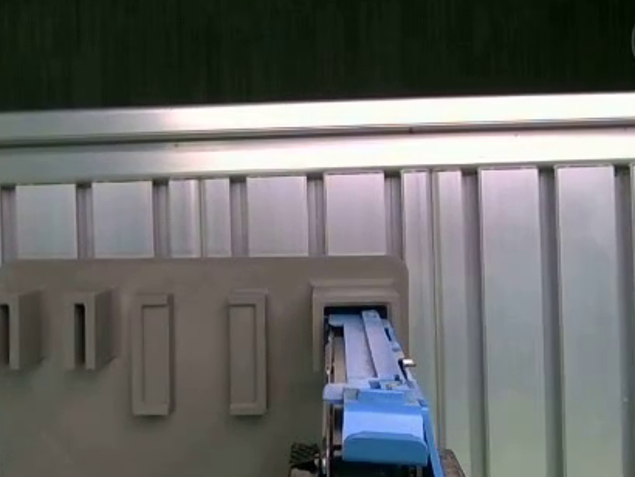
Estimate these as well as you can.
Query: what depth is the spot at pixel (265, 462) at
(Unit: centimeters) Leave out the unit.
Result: 31.4
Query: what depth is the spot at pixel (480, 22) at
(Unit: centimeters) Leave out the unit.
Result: 109.7
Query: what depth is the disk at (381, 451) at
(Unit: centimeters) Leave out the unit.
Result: 12.8
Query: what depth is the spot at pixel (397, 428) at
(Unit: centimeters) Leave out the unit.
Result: 13.1
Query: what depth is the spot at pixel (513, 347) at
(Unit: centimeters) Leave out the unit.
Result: 31.6
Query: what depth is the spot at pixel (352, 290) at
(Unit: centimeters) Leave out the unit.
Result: 29.8
